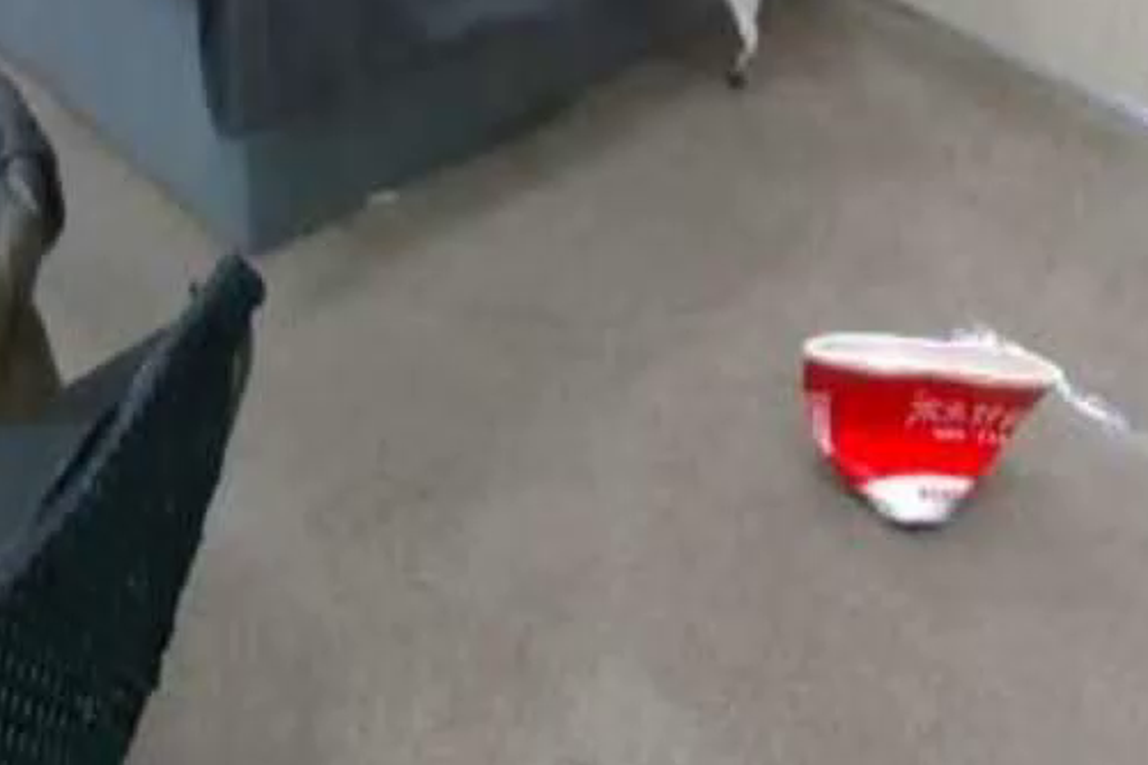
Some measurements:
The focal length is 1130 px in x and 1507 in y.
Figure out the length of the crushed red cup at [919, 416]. It's 13 centimeters long.
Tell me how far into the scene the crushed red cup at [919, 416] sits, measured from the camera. About 71 centimeters from the camera.
